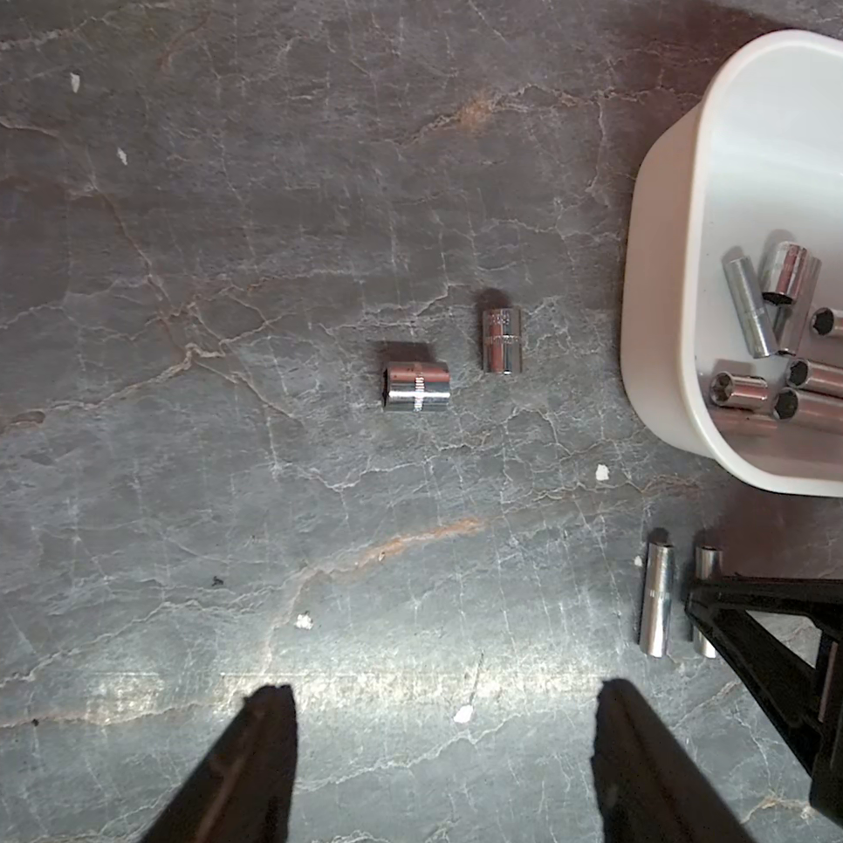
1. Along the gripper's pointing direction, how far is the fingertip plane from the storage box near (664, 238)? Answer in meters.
Roughly 0.171m.
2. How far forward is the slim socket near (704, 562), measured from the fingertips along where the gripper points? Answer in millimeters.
154mm from the fingertips.
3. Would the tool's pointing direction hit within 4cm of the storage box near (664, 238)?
No.
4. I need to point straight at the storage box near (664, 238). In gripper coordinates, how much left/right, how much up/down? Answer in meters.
Move 0.088m right and 0.029m up.
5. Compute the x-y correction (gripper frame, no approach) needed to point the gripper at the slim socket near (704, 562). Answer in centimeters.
Move 12.6cm right and 11.5cm down.
